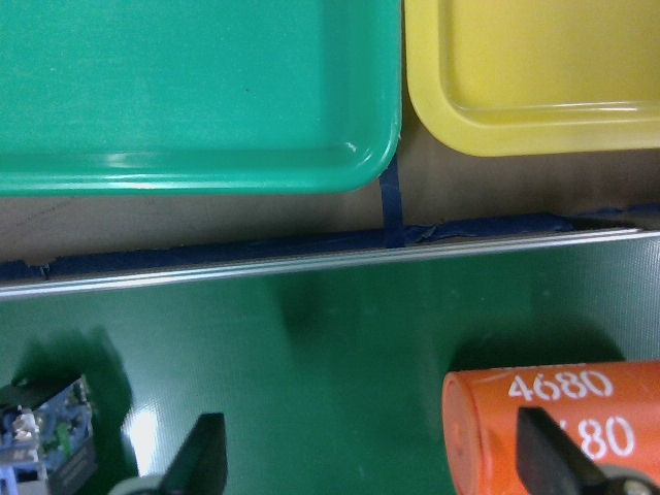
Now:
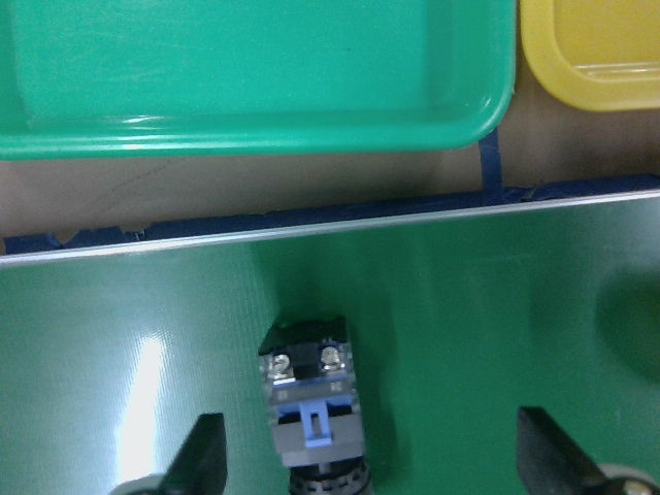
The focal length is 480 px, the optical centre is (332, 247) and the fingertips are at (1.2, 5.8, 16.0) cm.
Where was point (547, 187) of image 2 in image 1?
[447, 225]
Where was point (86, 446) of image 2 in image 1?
out of view
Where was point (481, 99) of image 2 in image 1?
[369, 144]
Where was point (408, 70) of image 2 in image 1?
[307, 111]
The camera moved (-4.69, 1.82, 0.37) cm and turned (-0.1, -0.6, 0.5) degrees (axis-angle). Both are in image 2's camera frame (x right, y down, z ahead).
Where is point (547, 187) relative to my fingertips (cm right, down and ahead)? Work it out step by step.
Same point in image 1: (447, 225)
Lens distortion: small
With the camera's turn undone = (447, 225) rotated by (0.1, 0.6, -0.5) degrees = (452, 223)
Shift in x = 452 - 547 = -95 px
Pixels from centre = 452 - 332 = 120 px
Depth = (focal length * move right - pixels from centre * move ahead) / shift = (480 * (-4.69) - 120 * 0.37) / (-95) = (-2251.2 - 44.4) / (-95) = -2295.6 / (-95) = 24.2 cm
Right of the camera = (x - centre x) * depth / focal length = (547 - 332) * 24.2 / 480 = 10.8 cm
Down from the camera = (y - centre y) * depth / focal length = (187 - 247) * 24.2 / 480 = -3.0 cm
From the fingertips = (right, down, depth) - fingertips = (10.8, -3.0, 24.2) - (1.2, 5.8, 16.0) = (9.6, -8.8, 8.2) cm
Is that point where the fingertips would close? no
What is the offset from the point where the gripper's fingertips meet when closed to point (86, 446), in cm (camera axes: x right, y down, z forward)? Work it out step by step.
Same point in image 1: out of view, so can't triangulate
Depth by eye ≈ 19.0 cm
Right of the camera = (x - centre x) * depth / focal length = (86 - 332) * 19.0 / 480 = -9.7 cm
Down from the camera = (y - centre y) * depth / focal length = (446 - 247) * 19.0 / 480 = 7.9 cm
From the fingertips = (right, down, depth) - fingertips = (-9.7, 7.9, 19.0) - (1.2, 5.8, 16.0) = (-10.9, 2.1, 3.0) cm
Is that point where the fingertips would close? no
